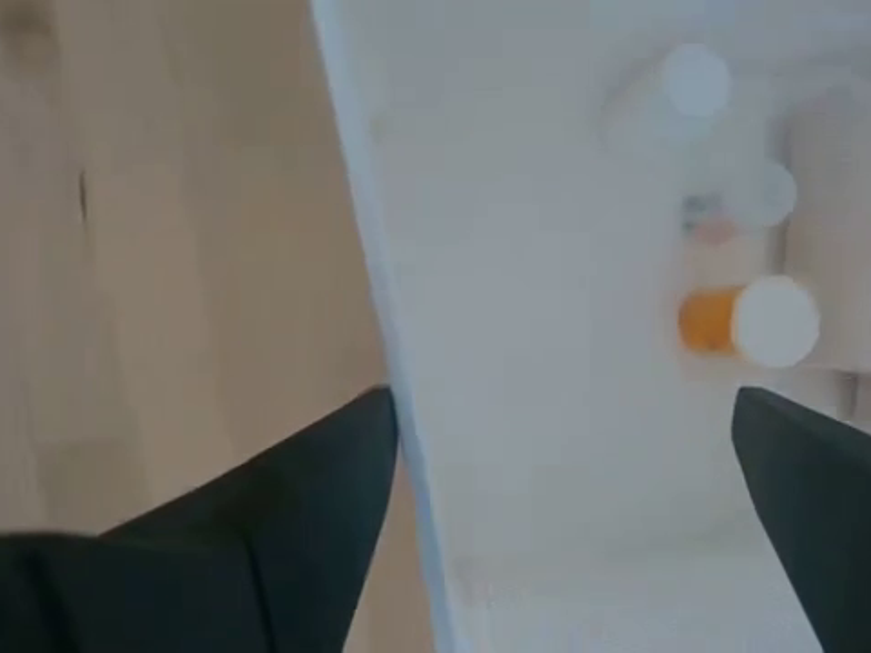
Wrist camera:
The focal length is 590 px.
(1) Which of the small vial at (741, 191) or the white cap at (748, 325) would a wiper moving downward from the image's top border reach sooner?
Solution: the small vial
(2) Should a stitched panorama frame go on the right or left edge to reveal more space on the side of the gripper opposite the white bottle at (694, 82)?
Solution: left
(3) To blur out the small vial at (741, 191) for privacy, which half of the image should I blur, right or left?
Solution: right
